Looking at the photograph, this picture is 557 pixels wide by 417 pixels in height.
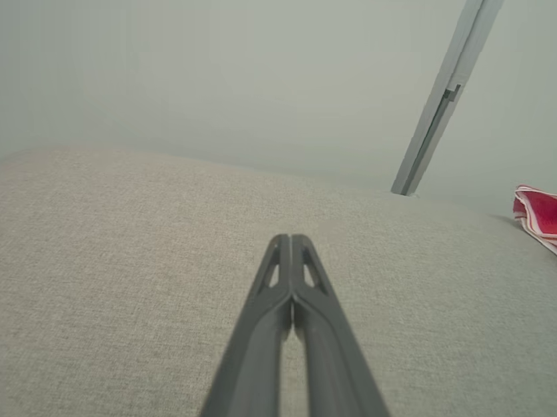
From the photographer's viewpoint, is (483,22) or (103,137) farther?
(103,137)

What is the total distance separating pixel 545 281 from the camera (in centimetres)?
32.5

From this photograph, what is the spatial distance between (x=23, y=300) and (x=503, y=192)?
92.3 centimetres

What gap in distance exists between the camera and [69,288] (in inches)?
9.13

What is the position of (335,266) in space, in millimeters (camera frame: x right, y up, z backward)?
(50, -51, -289)

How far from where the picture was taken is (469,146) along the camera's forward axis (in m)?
0.725

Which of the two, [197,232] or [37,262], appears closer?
[37,262]

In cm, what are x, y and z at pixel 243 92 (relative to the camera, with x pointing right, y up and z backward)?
(-7.0, 23.3, -66.4)

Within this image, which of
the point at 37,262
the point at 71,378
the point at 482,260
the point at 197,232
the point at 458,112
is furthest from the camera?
the point at 458,112

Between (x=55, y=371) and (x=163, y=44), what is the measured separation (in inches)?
23.47

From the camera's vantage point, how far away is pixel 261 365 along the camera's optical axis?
0.064m

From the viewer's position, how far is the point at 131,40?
618 millimetres

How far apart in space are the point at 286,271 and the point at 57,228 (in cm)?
27.3

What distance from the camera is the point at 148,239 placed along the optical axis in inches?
11.24

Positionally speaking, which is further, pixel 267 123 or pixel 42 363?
pixel 267 123

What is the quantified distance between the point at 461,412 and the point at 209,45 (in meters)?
0.651

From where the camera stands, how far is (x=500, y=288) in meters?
0.300

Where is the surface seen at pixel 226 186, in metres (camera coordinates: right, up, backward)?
(-0.062, 0.026, -0.397)

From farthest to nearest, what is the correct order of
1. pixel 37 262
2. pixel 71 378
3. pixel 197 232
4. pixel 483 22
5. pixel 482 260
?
pixel 483 22 → pixel 482 260 → pixel 197 232 → pixel 37 262 → pixel 71 378

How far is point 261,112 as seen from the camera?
0.685 m

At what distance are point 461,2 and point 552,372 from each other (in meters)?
0.618

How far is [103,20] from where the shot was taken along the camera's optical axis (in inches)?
23.58

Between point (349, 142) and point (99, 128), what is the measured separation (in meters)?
0.537
